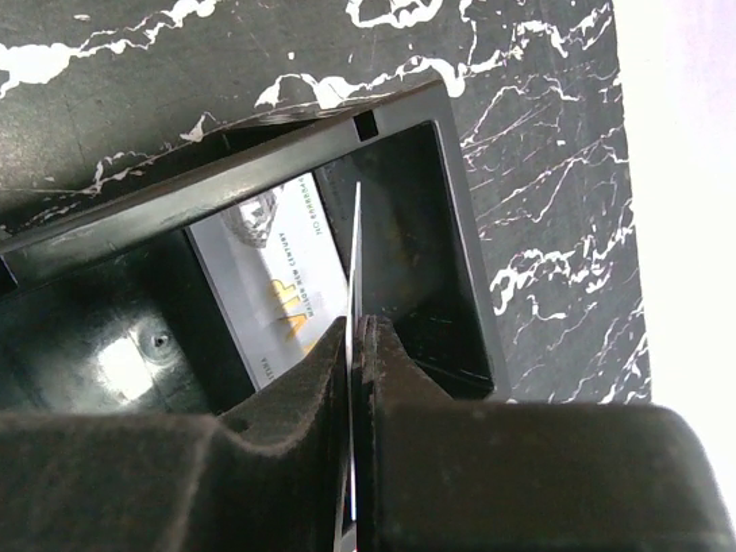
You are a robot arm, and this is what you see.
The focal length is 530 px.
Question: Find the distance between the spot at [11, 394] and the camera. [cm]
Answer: 16.3 centimeters

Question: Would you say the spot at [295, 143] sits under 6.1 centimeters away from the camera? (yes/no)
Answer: no

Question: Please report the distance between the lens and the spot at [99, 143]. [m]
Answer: 0.170 meters

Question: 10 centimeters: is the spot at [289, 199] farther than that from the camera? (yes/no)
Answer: yes

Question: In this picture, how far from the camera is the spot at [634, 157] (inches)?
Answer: 16.0 inches

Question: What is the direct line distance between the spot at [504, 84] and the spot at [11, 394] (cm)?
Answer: 26.6 centimeters

